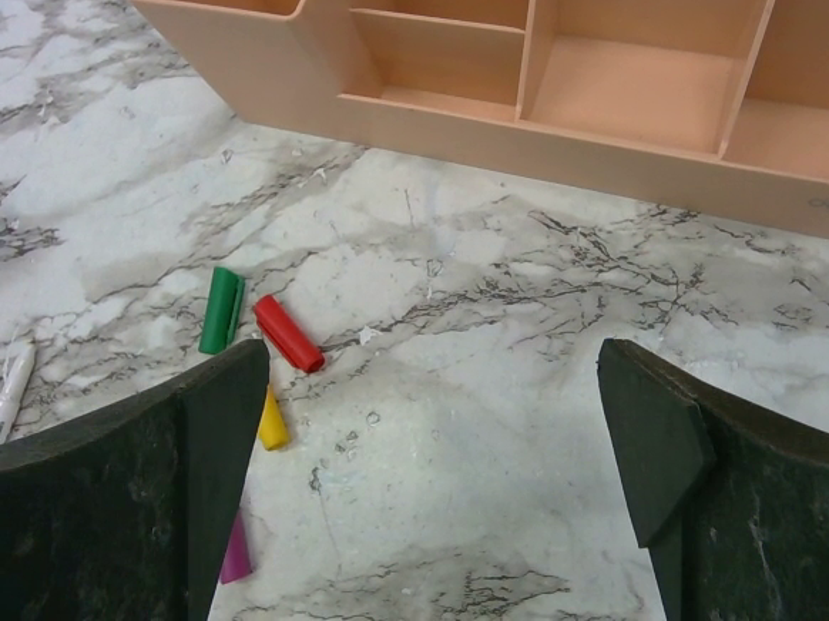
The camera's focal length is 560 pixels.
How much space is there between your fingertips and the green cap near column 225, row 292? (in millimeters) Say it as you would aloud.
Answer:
One hundred fifty-five millimetres.
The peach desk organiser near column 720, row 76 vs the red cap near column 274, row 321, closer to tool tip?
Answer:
The red cap.
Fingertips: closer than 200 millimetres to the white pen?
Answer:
No.
